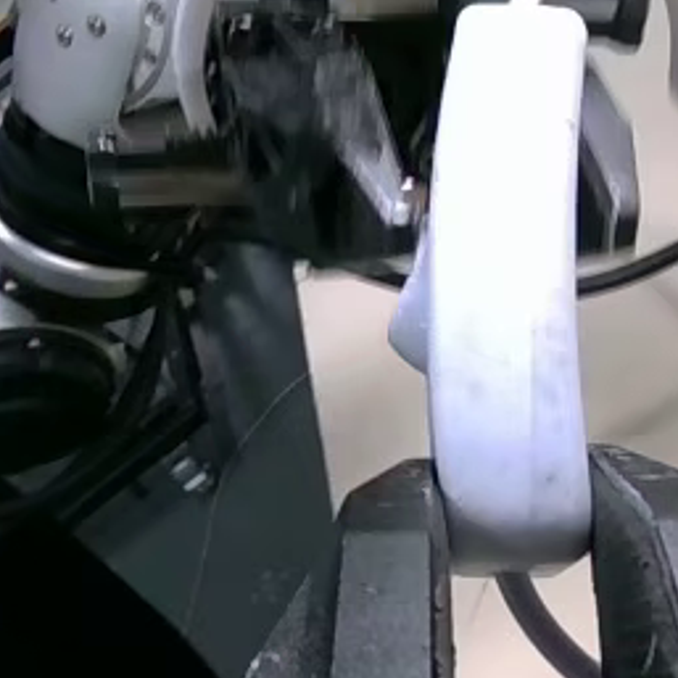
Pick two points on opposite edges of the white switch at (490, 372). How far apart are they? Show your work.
Real size ≈ 5.7 cm
Opposite edges: (489, 6), (492, 573)
Apparent size = sqrt((492 - 489)^2 + (573 - 6)^2) = 567 px
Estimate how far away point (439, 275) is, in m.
0.096
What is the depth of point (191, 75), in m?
0.232
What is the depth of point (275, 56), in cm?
19.6
